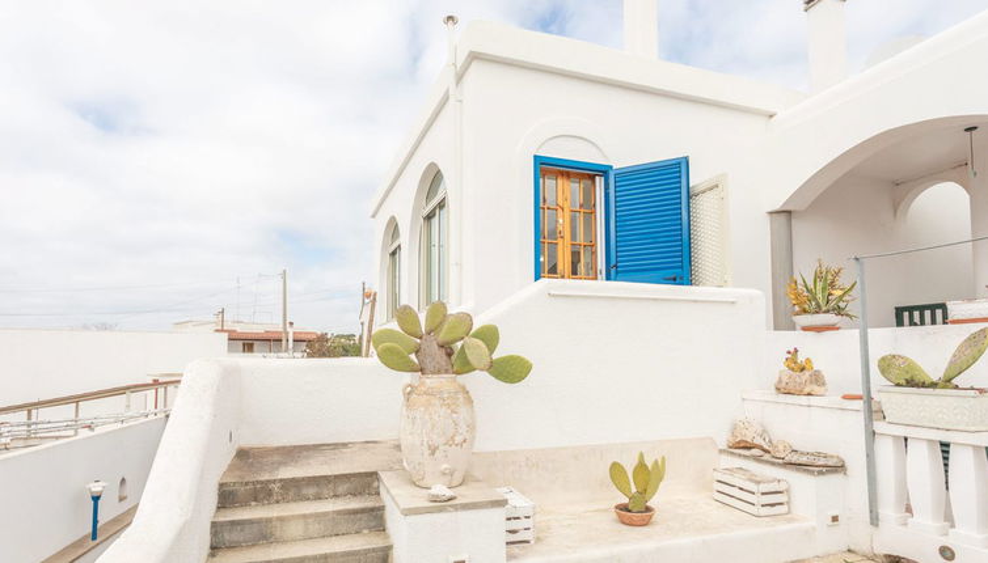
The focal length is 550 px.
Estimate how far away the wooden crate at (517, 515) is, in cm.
380.9
